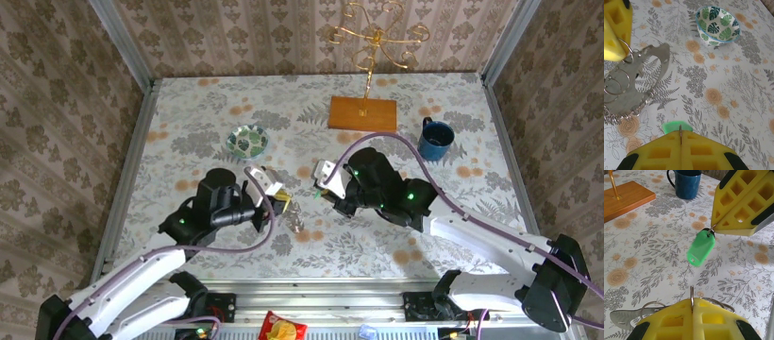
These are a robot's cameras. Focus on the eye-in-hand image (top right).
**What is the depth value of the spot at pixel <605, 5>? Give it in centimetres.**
Roughly 8.7 centimetres.

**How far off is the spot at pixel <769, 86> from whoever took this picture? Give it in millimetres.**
That's 392 millimetres.

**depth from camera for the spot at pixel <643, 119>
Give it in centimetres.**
The spot at pixel <643, 119> sits about 26.4 centimetres away.

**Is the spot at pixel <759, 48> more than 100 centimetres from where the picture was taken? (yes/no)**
No.

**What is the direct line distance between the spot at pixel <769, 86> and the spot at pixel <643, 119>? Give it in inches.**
Best guess: 13.4 inches.

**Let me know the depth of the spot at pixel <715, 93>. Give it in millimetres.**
It's about 334 millimetres away.

